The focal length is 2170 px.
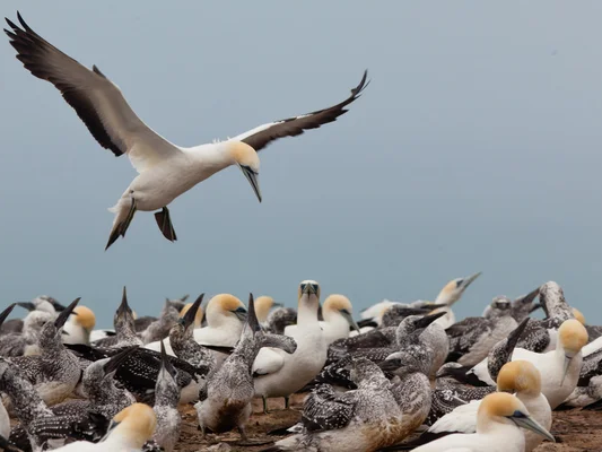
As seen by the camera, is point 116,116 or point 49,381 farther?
point 116,116

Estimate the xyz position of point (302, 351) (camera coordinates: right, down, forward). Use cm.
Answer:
(1, 117, 2017)

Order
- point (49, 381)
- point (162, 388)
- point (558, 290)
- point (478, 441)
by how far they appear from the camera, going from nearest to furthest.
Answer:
point (478, 441) → point (162, 388) → point (49, 381) → point (558, 290)

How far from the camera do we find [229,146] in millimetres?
24137

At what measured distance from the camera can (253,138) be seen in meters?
28.1

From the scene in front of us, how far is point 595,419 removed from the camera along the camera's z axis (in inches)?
792

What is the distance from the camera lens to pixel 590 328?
101ft

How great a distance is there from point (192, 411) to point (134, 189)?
14.4ft

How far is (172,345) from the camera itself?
19713 mm

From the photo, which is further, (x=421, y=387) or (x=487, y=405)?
(x=421, y=387)

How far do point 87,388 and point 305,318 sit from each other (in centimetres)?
541

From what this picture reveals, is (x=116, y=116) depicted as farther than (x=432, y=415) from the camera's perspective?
Yes

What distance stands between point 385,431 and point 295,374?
15.7 feet

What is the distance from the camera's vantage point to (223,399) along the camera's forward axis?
17075mm

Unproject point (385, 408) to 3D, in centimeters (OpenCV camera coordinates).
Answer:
(60, 130, 1542)

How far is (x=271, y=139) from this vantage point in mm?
28748

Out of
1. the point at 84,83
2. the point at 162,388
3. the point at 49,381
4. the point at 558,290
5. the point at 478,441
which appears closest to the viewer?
the point at 478,441

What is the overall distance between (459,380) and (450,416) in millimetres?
6120

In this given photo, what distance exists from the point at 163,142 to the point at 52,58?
2270 mm

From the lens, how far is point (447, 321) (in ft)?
104

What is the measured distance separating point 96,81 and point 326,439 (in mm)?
8714

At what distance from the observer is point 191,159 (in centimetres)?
2470

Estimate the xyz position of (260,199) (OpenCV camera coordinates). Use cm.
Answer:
(-43, -28, 2309)
